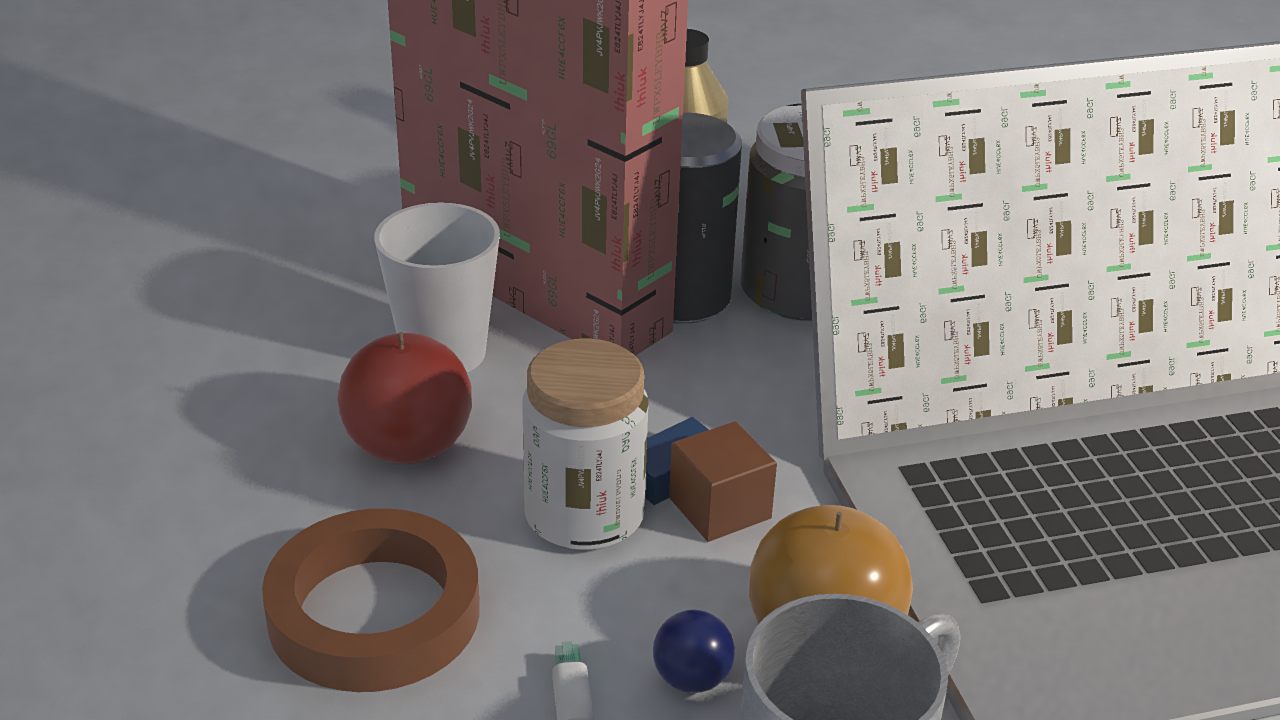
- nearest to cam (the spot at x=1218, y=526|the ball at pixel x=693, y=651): the ball at pixel x=693, y=651
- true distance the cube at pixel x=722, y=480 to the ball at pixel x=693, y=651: 11.9 centimetres
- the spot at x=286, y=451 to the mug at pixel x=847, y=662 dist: 36.0 centimetres
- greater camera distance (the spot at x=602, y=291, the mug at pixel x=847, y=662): the spot at x=602, y=291
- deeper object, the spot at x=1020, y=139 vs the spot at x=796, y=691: the spot at x=1020, y=139
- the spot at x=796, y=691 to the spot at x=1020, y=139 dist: 34.5 centimetres
